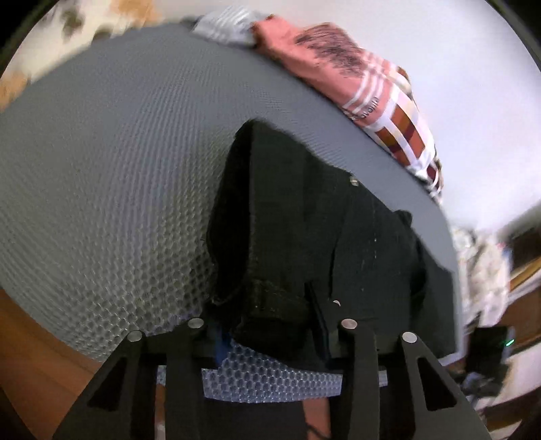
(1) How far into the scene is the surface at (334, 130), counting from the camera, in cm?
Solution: 33.3 cm
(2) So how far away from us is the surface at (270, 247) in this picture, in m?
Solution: 0.101 m
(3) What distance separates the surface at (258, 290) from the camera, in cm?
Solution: 8.6 cm
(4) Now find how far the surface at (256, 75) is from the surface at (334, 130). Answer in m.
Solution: 0.171 m
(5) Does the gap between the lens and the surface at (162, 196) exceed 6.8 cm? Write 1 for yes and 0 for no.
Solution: 1
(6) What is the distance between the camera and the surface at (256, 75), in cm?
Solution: 28.8 cm
